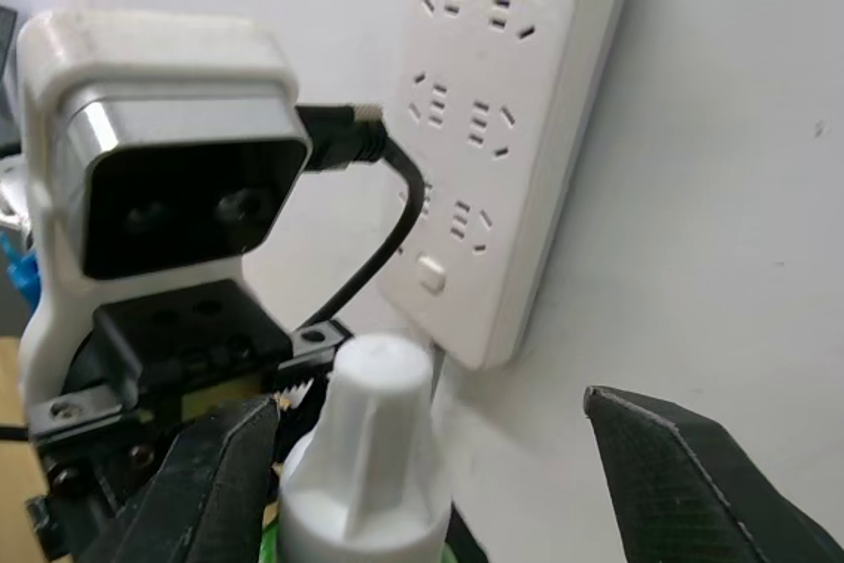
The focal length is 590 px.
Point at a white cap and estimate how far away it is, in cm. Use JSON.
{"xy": [363, 486], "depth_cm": 8.9}
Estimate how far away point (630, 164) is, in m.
0.220
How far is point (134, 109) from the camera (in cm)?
9.6
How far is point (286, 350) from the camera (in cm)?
14.4
